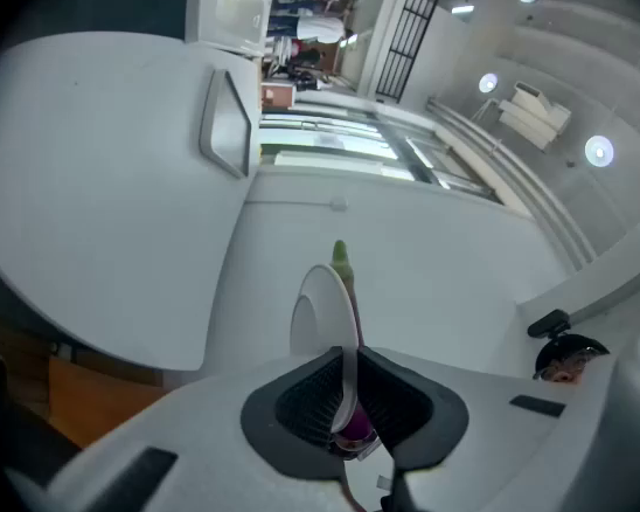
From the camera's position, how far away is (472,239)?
103.9cm

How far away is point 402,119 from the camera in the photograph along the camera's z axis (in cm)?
355.8

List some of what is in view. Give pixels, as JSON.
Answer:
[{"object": "purple eggplant", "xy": [357, 427]}, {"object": "plate", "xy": [314, 312]}]

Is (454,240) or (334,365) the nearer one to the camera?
(334,365)

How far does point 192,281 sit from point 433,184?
2.49 metres

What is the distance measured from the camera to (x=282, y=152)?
1.89 m

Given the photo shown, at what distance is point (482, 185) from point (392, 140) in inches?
77.95

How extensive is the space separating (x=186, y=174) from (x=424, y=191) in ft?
5.00

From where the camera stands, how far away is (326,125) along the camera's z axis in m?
2.50

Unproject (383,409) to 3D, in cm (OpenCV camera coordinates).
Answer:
(3.1, 8.0, 6.9)

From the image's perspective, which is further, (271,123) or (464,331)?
(271,123)

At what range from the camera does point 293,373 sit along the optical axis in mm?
72

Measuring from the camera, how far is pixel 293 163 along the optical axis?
178.8 centimetres

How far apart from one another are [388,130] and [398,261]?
3.21m

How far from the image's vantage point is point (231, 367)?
523 millimetres

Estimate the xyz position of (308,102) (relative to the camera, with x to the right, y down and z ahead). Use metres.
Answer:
(-0.341, -3.451, 3.271)

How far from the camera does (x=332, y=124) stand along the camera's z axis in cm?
256.4

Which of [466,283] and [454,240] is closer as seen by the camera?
[466,283]
